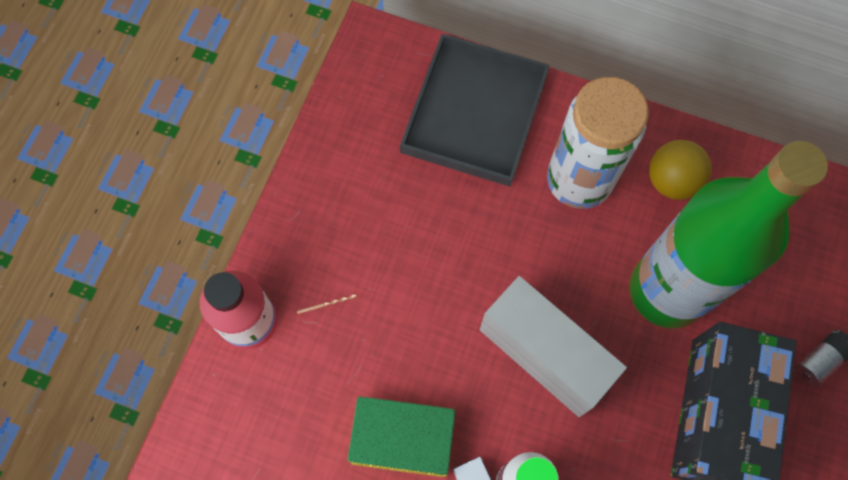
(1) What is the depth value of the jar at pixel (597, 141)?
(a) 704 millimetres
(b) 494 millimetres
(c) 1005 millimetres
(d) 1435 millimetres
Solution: (a) 704 millimetres
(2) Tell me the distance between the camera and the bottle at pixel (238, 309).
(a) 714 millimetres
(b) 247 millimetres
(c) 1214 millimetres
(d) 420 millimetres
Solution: (a) 714 millimetres
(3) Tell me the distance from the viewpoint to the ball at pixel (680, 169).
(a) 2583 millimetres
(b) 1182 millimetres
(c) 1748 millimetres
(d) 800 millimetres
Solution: (d) 800 millimetres
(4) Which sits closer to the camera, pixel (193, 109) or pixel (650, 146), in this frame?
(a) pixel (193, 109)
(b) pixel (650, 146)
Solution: (b) pixel (650, 146)
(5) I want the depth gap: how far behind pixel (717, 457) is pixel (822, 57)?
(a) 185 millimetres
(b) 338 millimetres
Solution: (a) 185 millimetres
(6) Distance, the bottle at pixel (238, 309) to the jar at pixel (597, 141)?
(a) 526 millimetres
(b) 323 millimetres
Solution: (b) 323 millimetres
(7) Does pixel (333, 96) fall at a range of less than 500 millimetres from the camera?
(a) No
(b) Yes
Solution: (a) No
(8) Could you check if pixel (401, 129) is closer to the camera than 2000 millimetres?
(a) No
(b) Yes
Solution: (b) Yes
